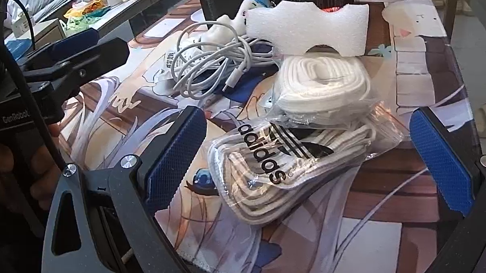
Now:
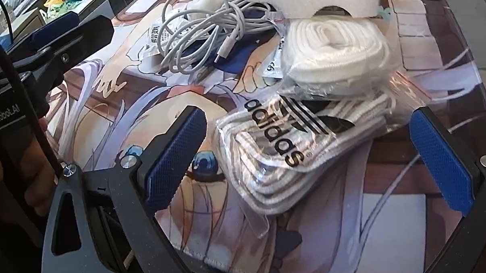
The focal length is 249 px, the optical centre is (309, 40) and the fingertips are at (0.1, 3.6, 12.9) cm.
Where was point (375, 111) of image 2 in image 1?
[354, 140]
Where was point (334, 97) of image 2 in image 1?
[317, 126]
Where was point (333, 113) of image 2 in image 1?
[316, 141]
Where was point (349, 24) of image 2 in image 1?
[337, 62]
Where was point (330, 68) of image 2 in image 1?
[312, 100]
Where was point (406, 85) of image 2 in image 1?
[388, 119]
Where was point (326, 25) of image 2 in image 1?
[316, 62]
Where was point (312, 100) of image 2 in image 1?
[297, 128]
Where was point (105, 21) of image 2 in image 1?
[122, 44]
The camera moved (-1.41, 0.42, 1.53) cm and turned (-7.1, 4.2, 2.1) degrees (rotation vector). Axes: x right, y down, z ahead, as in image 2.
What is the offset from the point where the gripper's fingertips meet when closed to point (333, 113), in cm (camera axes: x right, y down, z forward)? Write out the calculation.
In image 1: (316, 141)
Lens distortion: small
With the camera's turn undone = (316, 141) rotated by (7.1, -4.2, -2.1) degrees = (301, 107)
Shift in x = 301 - 333 = -32 px
Pixels from centre = 301 - 309 = -8 px
Depth = (focal length * move right - pixels from centre * move ahead) / shift = (249 * (-1.41) - (-8) * 1.53) / (-32) = (-351.09 - (-12.24)) / (-32) = -338.85 / (-32) = 10.6 cm
Right of the camera = (x - centre x) * depth / focal length = (333 - 309) * 10.6 / 249 = 1.0 cm
Down from the camera = (y - centre y) * depth / focal length = (113 - 40) * 10.6 / 249 = 3.1 cm
Offset = (right, down, depth) - fingertips = (1.0, 3.1, 10.6) - (0.1, 3.6, 12.9) = (0.9, -0.5, -2.3) cm
Would closing now pinch that exact spot? maybe
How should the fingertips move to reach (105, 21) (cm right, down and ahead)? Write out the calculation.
In image 1: (122, 44)
Lens distortion: too large to triangulate
Depth by eye ~ 11.7 cm
Right of the camera ~ -12.8 cm
Down from the camera ~ -1.2 cm
Offset = (right, down, depth) - fingertips = (-12.8, -1.2, 11.7) - (0.1, 3.6, 12.9) = (-12.9, -4.8, -1.2) cm
Would closing now pinch that exact spot? no
